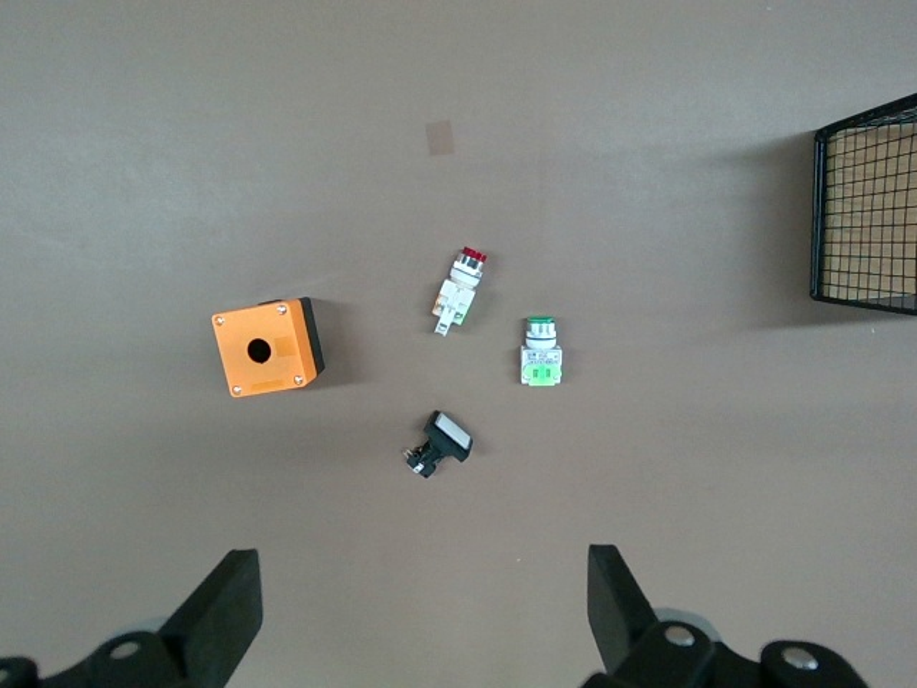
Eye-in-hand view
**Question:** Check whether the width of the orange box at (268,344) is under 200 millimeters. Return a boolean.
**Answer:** True

